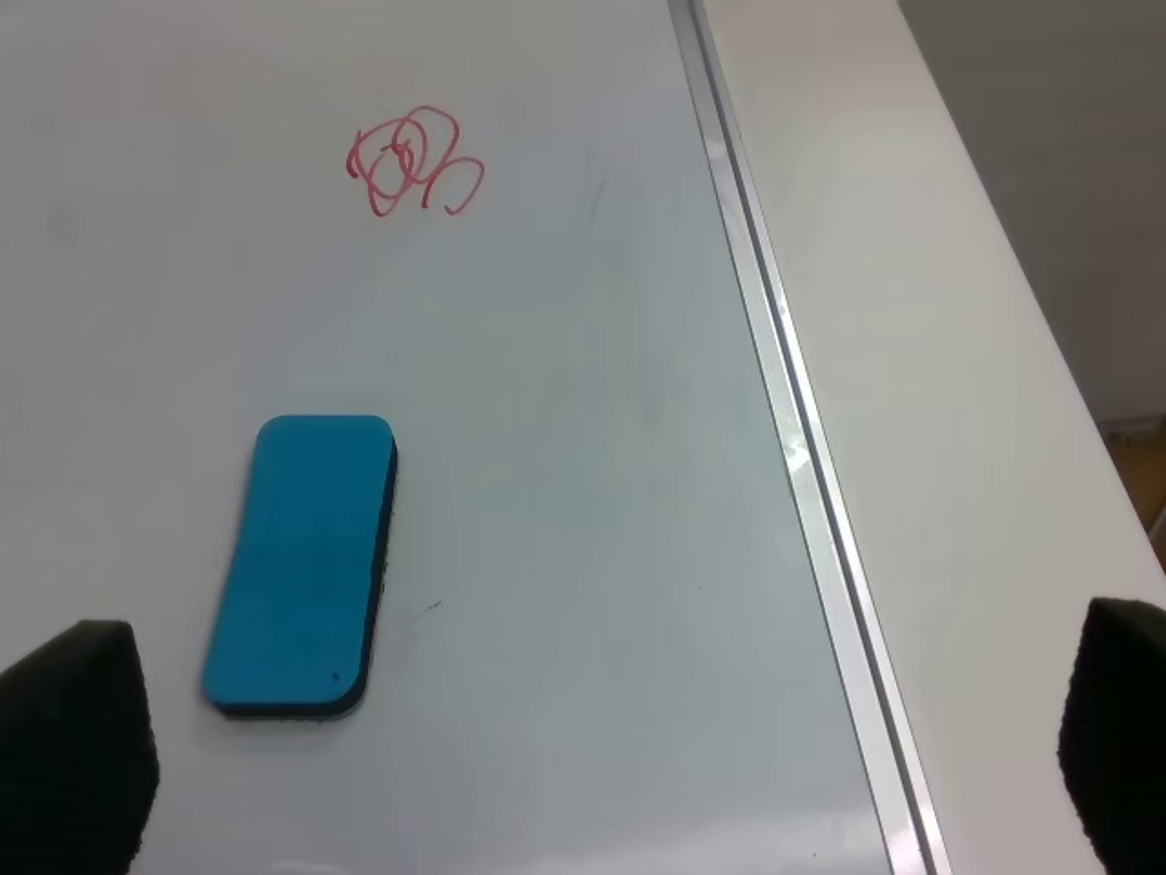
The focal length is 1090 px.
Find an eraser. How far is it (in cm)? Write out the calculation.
Position in the image: (305, 562)
Edge pixels: (233, 555), (384, 579)
Apparent size = sqrt((384 - 233)^2 + (579 - 555)^2) = 153 px
Real size ≈ 5.7 cm
Distance from the camera = focal length * real size / apparent size = 1090 * 5.7 / 153 = 40.6 cm
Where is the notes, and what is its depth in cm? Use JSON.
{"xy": [414, 164], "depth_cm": 57.2}
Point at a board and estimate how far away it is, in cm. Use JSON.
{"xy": [603, 456], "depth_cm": 45.3}
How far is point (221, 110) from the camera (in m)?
0.606
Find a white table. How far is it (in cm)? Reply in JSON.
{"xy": [946, 363], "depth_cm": 47.8}
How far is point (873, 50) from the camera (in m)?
0.619
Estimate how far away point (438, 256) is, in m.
0.529
